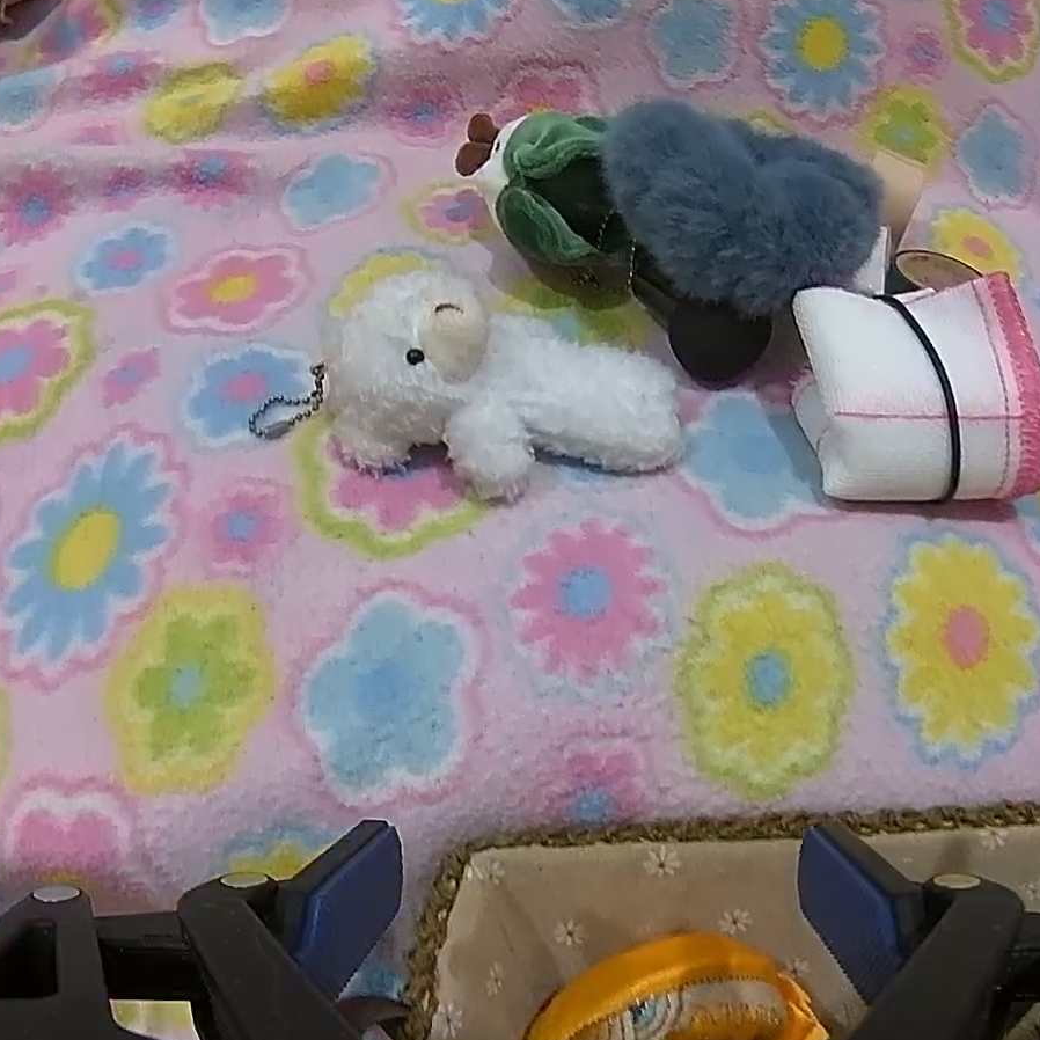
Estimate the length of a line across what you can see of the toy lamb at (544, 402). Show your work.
Physical size ≈ 11.2 cm
Edge pixels: (327, 351), (680, 435)
Size in pixels = sqrt((680 - 327)^2 + (435 - 351)^2) = 363 px
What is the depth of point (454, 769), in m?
0.217
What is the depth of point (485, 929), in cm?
20.7
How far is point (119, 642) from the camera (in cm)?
22.1
